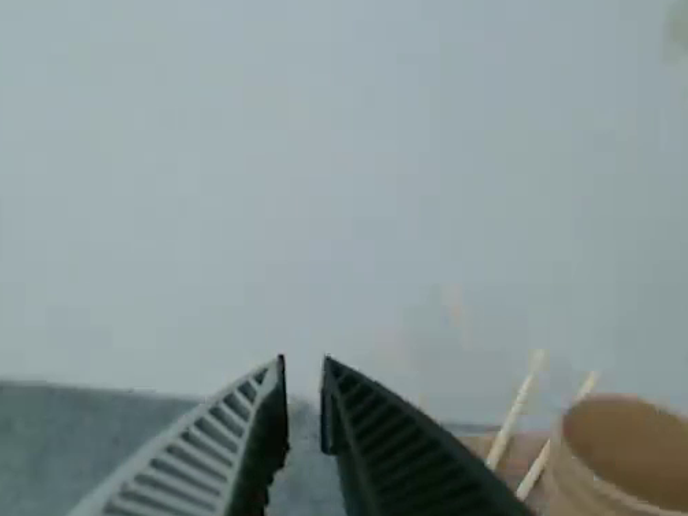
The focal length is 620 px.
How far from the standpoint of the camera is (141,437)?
0.51 metres

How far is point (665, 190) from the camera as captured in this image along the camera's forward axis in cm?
42.6

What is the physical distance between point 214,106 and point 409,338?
235 mm

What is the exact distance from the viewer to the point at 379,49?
399mm

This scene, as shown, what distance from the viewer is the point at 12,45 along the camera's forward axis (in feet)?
1.35

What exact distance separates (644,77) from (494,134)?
9.8cm

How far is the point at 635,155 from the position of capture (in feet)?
1.37

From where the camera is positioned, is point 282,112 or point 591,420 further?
point 282,112

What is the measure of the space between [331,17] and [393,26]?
0.129 feet

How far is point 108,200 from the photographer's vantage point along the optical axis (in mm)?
463

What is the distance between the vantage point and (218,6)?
393mm

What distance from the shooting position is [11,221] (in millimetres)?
477

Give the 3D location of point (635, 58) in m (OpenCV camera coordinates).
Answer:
(0.183, -0.125, 0.389)

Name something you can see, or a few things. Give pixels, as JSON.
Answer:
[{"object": "cups", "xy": [647, 482]}]

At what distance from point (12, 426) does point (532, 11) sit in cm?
49.8

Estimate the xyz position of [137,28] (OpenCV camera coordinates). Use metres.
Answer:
(-0.133, -0.148, 0.403)
